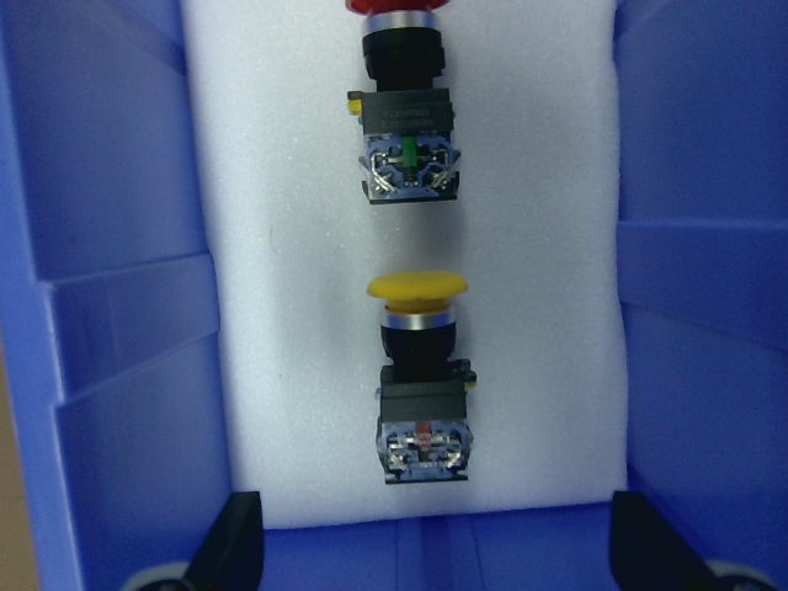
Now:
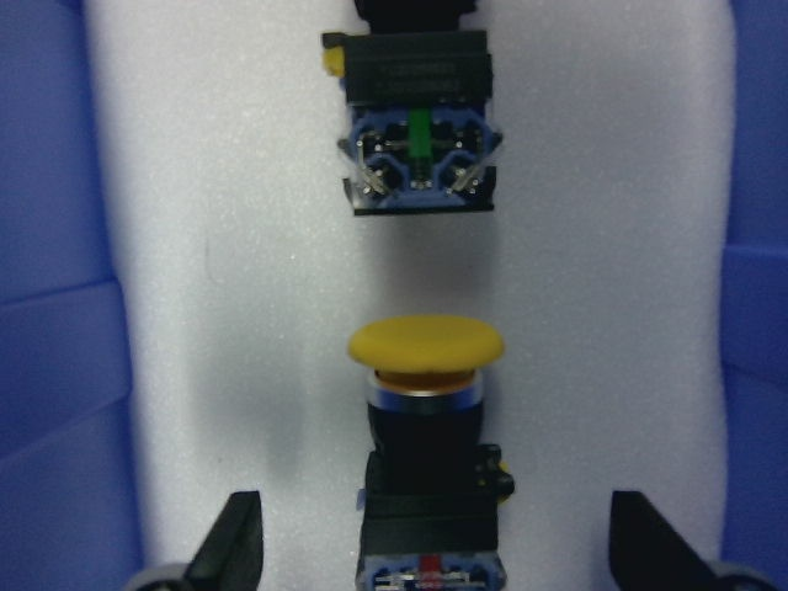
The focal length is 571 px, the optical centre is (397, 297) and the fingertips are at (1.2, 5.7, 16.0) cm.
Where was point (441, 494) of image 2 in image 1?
[429, 382]
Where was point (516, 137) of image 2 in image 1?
[474, 151]
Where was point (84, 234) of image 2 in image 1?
[189, 221]
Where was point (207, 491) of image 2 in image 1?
[272, 398]
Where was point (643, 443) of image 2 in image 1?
[568, 359]
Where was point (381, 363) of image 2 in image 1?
[387, 295]
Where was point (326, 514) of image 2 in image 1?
[354, 412]
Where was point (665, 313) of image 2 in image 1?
[580, 268]
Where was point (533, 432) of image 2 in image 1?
[493, 352]
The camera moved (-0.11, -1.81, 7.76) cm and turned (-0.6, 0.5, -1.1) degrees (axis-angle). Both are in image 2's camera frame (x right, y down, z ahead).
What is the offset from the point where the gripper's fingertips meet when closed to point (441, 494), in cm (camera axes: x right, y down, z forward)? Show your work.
Same point in image 1: (429, 382)
Lens distortion: small
Corrected for the turn = (429, 382) rotated by (0.6, -0.5, 1.1) degrees = (422, 376)
Parallax in y = 376 − 494 = -118 px
Pixels from centre = 376 − 297 = 79 px
Depth = (focal length × move down − pixels from centre × move ahead) ÷ parallax = (571 × (-1.81) − 79 × 7.76) ÷ (-118) = (-1033.51 − 613.04) ÷ (-118) = -1646.55 ÷ (-118) = 14.0 cm
Right of the camera = (x − centre x) × depth ÷ focal length = (441 − 397) × 14.0 ÷ 571 = 1.1 cm
Down from the camera = (y − centre y) × depth ÷ focal length = (494 − 297) × 14.0 ÷ 571 = 4.8 cm
From the fingertips = (right, down, depth) − fingertips = (1.1, 4.8, 14.0) − (1.2, 5.7, 16.0) = (-0.1, -0.9, -2.0) cm
Is that point where the fingertips would close? maybe
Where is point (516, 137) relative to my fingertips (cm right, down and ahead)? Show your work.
Same point in image 1: (474, 151)
Lens distortion: small
Corrected for the turn = (474, 151) rotated by (0.6, -0.5, 1.1) degrees = (472, 146)
Parallax in x = 472 − 516 = -44 px
Pixels from centre = 472 − 397 = 75 px
Depth = (focal length × move right − pixels from centre × move ahead) ÷ parallax = (571 × (-0.11) − 75 × 7.76) ÷ (-44) = (-62.81 − 582) ÷ (-44) = -644.81 ÷ (-44) = 14.7 cm
Right of the camera = (x − centre x) × depth ÷ focal length = (516 − 397) × 14.7 ÷ 571 = 3.1 cm
Down from the camera = (y − centre y) × depth ÷ focal length = (137 − 297) × 14.7 ÷ 571 = -4.1 cm
From the fingertips = (right, down, depth) − fingertips = (3.1, -4.1, 14.7) − (1.2, 5.7, 16.0) = (1.9, -9.8, -1.3) cm
Is that point where the fingertips would close? no
